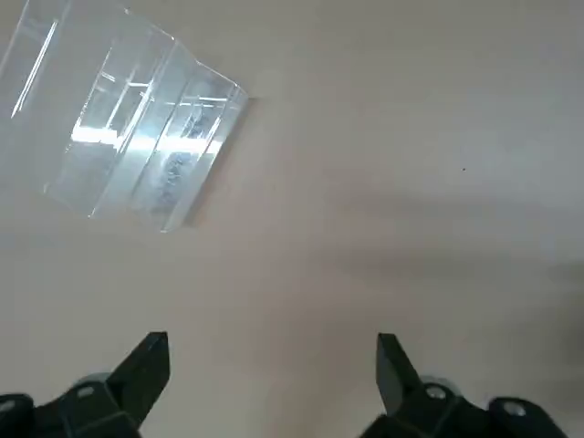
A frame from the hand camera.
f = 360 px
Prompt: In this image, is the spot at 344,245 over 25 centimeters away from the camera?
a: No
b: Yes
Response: b

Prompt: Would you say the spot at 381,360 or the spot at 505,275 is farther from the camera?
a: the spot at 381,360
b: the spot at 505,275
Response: b

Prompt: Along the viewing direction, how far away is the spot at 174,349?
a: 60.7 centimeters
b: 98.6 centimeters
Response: a

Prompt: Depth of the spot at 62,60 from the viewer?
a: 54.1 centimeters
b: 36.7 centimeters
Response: a

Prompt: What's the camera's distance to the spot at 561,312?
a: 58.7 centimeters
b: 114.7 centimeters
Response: a

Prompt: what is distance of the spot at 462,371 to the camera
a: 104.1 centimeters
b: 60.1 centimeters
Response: b

